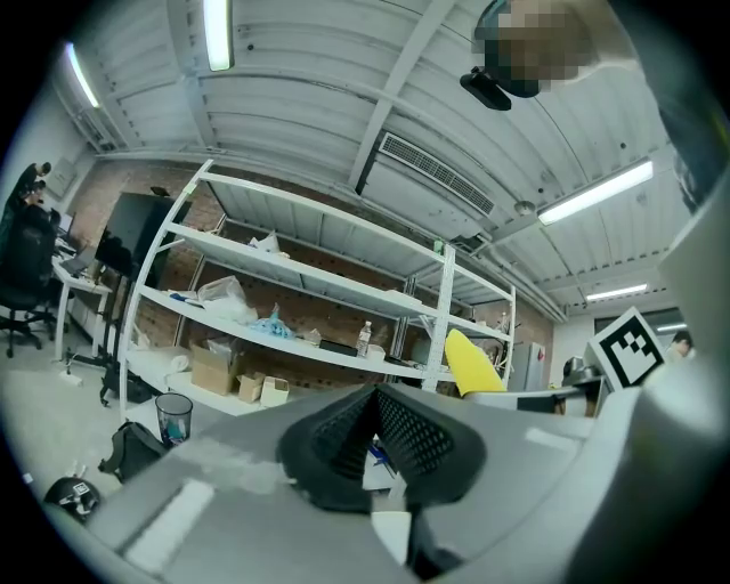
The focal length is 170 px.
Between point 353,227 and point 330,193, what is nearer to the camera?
point 353,227

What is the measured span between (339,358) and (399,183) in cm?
147.9

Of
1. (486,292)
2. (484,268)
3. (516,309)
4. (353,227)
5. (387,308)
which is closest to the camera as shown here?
(353,227)

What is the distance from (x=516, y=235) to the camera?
154.5 centimetres

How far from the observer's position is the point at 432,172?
121.4 centimetres

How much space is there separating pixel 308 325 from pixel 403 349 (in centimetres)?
90.1

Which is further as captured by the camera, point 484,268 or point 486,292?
point 484,268

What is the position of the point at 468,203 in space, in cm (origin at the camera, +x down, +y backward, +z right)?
(-88.1, -139.3, 95.1)

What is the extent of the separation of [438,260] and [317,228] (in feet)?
2.980

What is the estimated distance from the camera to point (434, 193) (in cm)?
137.0

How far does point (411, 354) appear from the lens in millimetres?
1560

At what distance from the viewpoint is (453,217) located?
1.539m

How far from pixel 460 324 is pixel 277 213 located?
5.120 feet

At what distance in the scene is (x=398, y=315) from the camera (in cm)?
149.6

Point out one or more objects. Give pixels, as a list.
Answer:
- corn cob (470, 363)

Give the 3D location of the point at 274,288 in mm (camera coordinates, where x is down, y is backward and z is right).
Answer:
(-67, -1365, -805)

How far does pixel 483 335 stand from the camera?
5.016 feet

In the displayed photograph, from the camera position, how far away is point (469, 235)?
1694 mm
